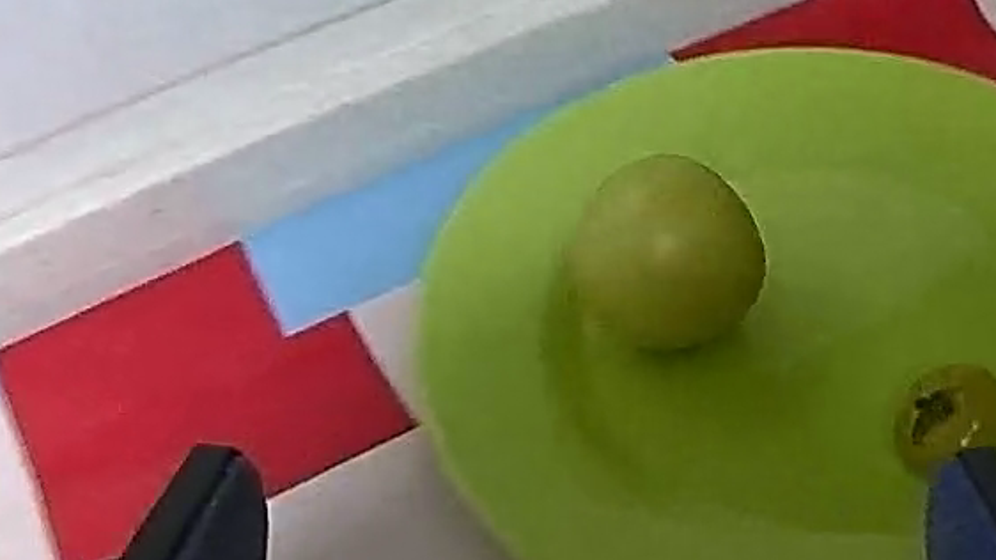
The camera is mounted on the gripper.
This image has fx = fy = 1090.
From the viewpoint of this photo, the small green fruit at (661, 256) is 26 cm away.
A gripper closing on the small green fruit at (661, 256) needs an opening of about 5 cm.
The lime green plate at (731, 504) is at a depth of 25 cm.
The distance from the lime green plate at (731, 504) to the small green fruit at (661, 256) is 6 cm.
